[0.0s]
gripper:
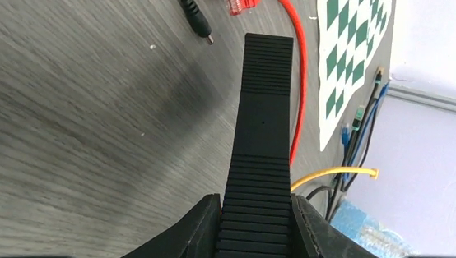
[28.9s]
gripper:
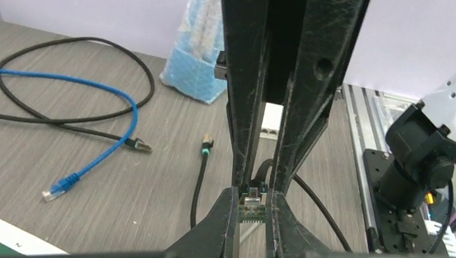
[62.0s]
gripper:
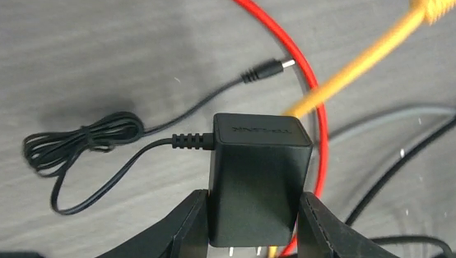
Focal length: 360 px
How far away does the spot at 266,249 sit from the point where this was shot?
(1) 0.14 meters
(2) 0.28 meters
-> (2) 0.28 meters
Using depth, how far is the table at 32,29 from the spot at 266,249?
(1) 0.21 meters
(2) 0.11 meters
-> (1) 0.21 meters
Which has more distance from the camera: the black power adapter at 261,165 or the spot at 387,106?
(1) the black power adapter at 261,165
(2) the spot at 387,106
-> (2) the spot at 387,106
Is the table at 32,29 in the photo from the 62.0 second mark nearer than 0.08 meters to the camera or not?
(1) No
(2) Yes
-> (1) No
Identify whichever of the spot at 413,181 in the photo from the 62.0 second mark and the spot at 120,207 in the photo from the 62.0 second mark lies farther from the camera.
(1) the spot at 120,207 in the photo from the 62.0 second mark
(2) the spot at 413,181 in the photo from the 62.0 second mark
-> (2) the spot at 413,181 in the photo from the 62.0 second mark
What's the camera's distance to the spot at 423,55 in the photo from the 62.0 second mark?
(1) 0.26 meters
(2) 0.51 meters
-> (1) 0.26 meters
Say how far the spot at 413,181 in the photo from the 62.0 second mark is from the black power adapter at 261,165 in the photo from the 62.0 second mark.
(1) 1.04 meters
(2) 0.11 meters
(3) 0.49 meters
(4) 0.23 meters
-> (4) 0.23 meters
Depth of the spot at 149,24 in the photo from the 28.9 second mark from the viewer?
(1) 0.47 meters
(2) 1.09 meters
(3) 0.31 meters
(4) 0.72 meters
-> (4) 0.72 meters
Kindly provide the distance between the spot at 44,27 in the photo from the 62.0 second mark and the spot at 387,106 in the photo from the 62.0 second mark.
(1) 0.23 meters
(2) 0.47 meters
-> (1) 0.23 meters
